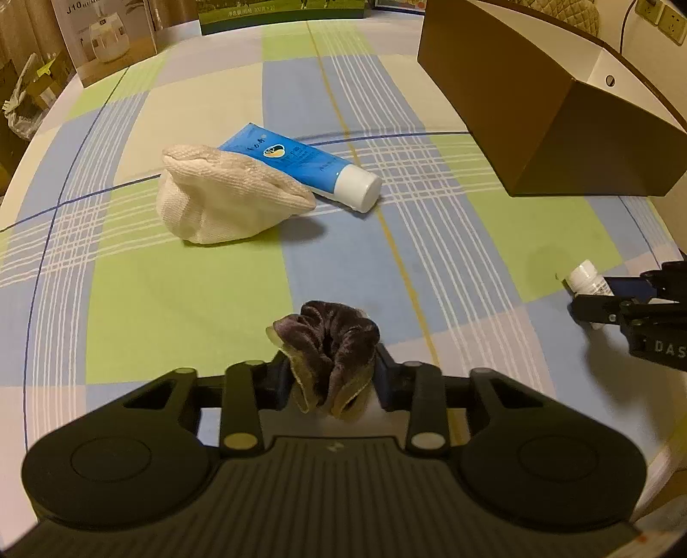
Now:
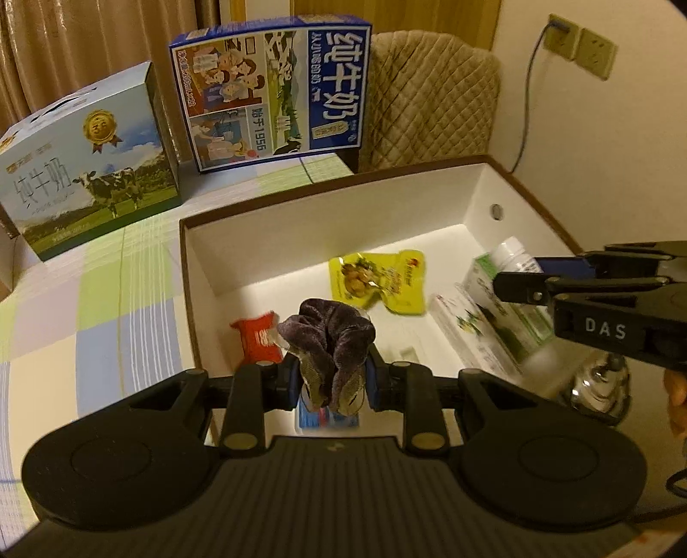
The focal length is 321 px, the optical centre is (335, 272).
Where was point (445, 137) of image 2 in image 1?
hidden
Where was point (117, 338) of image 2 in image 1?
[319, 65]
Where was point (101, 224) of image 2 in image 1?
[287, 11]
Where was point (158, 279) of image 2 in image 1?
[358, 44]
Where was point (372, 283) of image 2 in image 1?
hidden
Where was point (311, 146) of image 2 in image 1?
hidden
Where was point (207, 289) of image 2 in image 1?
[429, 39]
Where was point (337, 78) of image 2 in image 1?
out of view
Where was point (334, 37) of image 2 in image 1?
out of view
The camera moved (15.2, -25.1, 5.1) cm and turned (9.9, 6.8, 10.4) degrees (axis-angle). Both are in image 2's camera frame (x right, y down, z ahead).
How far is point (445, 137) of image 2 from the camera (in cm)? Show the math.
Same point in image 1: hidden, so can't triangulate
Depth by eye ≈ 64.8 cm
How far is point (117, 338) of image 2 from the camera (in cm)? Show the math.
Same point in image 1: (319, 65)
Lens distortion: too large to triangulate
Depth by eye ≈ 30.1 cm
